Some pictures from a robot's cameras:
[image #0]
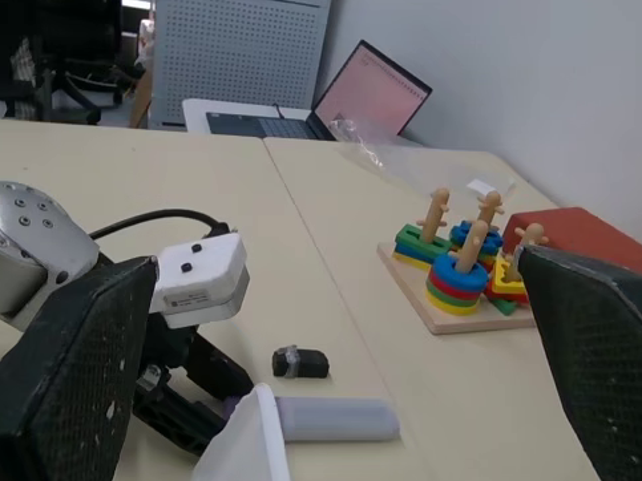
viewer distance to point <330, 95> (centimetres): 128.8
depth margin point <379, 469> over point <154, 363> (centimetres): 5.9
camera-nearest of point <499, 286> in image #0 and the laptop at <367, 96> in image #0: point <499, 286> in image #0
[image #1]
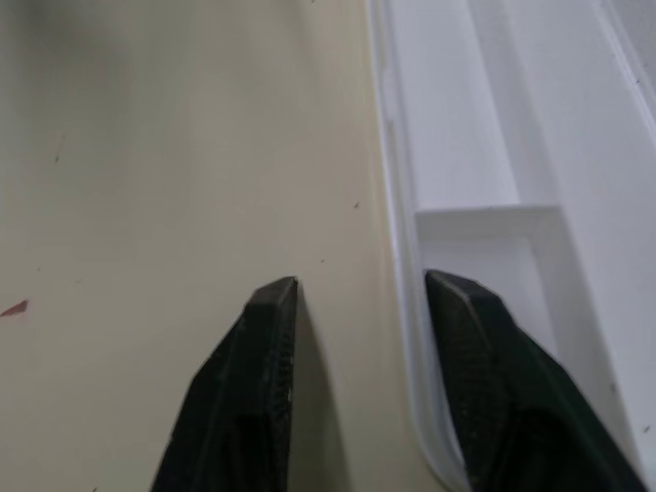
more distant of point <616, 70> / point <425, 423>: point <616, 70>
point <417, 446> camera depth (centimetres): 8.8
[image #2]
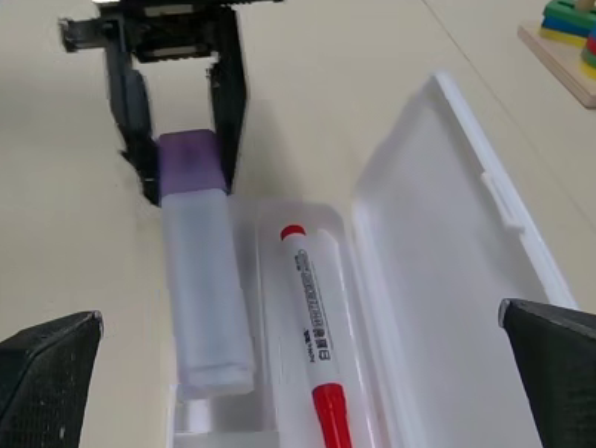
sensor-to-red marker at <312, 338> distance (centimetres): 26.2
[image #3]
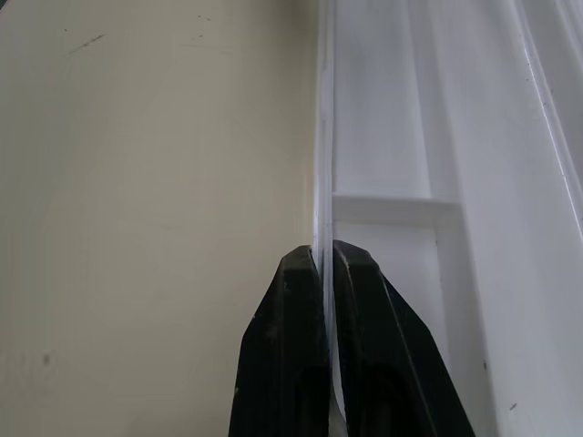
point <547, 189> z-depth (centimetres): 11.6
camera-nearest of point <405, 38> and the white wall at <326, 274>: white wall at <326, 274>
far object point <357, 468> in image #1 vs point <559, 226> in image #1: point <559, 226> in image #1
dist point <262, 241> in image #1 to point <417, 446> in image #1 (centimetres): 6.2
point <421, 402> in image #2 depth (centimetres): 24.4
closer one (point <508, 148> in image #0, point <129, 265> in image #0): point <129, 265> in image #0
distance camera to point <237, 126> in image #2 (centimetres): 24.1
